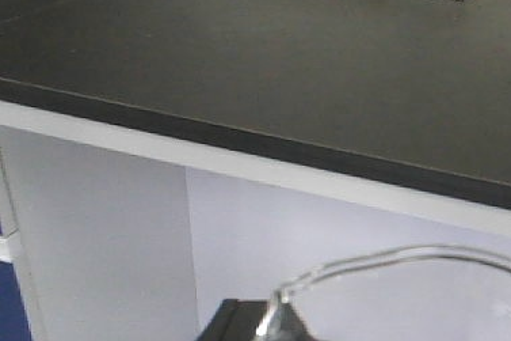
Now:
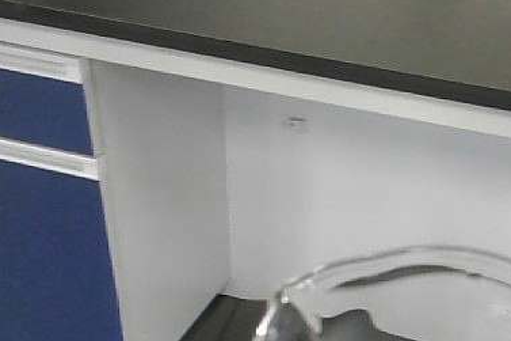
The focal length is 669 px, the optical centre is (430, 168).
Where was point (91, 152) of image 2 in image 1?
[0, 231]
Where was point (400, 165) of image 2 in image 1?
[387, 225]
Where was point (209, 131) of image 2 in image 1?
[165, 184]
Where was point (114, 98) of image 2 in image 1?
[28, 165]
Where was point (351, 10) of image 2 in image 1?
[318, 58]
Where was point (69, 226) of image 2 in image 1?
out of view
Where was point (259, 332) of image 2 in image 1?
on the gripper
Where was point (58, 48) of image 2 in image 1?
out of view
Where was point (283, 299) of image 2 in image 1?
on the gripper
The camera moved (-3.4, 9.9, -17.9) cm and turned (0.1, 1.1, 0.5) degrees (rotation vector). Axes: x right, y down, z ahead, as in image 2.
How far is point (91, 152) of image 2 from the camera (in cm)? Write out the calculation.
Same point in image 1: (0, 231)
Lens distortion: small
Without the rotation = (0, 231) rotated by (-0.1, -1.1, -0.5) degrees = (-18, 237)
Parallax in x = -18 - 91 = -109 px
Pixels from centre = -18 - 430 = -448 px
Depth = (focal length * move right - pixels from centre * move ahead) / parallax = (669 * (-3.4) - (-448) * (-17.9)) / (-109) = (-2274.6 - 8019.2) / (-109) = -10293.8 / (-109) = 94.4 cm
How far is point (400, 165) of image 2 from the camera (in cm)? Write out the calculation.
Same point in image 1: (387, 225)
Lens distortion: small
Without the rotation = (387, 225) rotated by (-0.1, -1.1, -0.5) degrees = (375, 227)
Parallax in y = 227 - 165 = 62 px
Pixels from centre = 227 - 168 = 59 px
Depth = (focal length * move down - pixels from centre * move ahead) / parallax = (669 * 9.9 - 59 * (-17.9)) / 62 = (6623.1 - (-1056.1)) / 62 = 7679.2 / 62 = 123.9 cm
